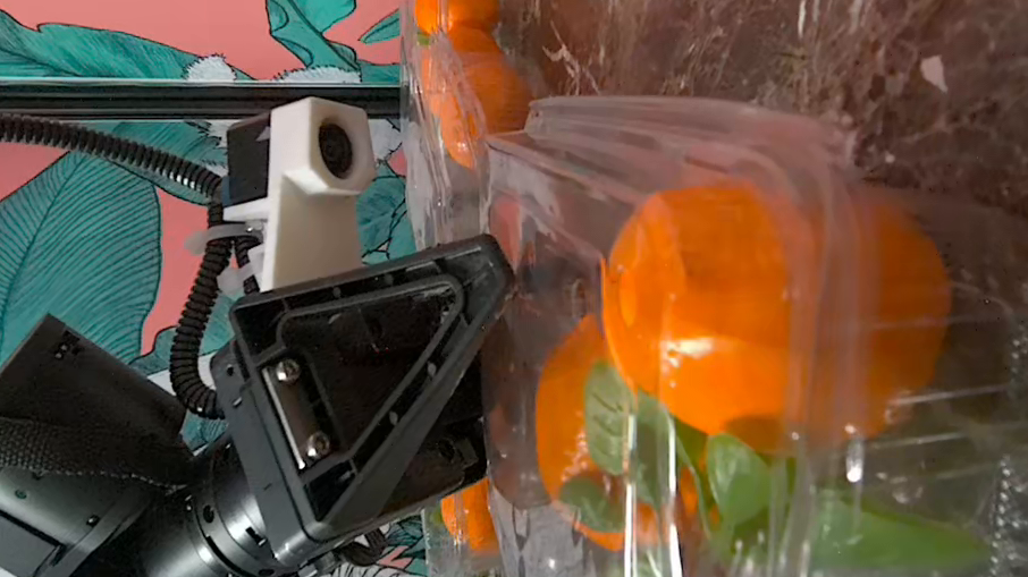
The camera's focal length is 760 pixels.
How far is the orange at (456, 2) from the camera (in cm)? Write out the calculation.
Physical size ≈ 5.9 cm
Edge pixels: (415, 4), (499, 0)
Size in the image = sqrt((499 - 415)^2 + (4 - 0)^2) = 84 px
Distance = focal length * physical size / size in the image = 760 * 5.9 / 84 = 53.4 cm
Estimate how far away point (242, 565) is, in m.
0.246
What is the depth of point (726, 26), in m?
0.239
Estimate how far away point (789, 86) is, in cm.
20.4
